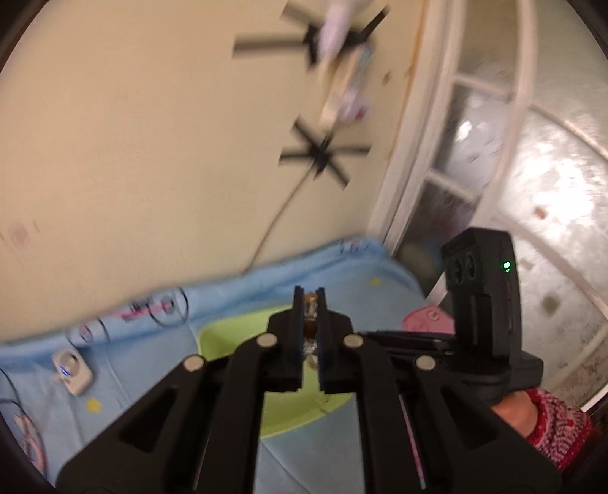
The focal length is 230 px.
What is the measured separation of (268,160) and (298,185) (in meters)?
0.084

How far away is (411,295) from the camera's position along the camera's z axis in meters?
0.501

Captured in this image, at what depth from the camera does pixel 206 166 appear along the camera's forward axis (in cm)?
28.1

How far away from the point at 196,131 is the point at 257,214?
17.5 centimetres

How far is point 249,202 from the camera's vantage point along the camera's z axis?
0.360 metres

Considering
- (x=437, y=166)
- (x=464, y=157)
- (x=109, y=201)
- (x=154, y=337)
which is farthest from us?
(x=437, y=166)

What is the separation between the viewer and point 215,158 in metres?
0.283

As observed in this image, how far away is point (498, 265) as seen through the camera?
3.69 inches

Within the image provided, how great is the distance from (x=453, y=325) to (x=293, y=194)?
44.6 cm

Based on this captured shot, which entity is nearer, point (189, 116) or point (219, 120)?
point (189, 116)

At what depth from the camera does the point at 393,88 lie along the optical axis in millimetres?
423

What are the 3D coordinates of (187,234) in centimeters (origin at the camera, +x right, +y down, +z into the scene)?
(-17.5, -1.1, 31.3)

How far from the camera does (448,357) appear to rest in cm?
8.6

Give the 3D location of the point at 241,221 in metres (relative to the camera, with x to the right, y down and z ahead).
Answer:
(-0.106, -0.033, 0.369)

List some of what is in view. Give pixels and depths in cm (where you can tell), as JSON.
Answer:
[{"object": "white charger", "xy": [72, 368]}, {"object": "blue mat", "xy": [133, 380], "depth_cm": 22.2}, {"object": "cream wall", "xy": [151, 151], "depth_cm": 21.9}, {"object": "glass door", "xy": [474, 151]}]

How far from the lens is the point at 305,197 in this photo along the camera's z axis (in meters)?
0.436

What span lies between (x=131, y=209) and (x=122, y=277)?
4.32 inches

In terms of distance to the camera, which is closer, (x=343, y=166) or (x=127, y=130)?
(x=127, y=130)
